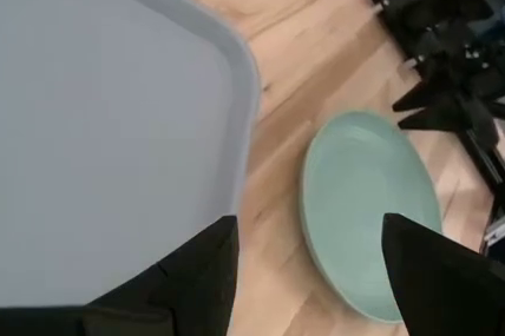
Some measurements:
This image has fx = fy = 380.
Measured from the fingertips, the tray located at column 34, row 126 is 25 cm away.
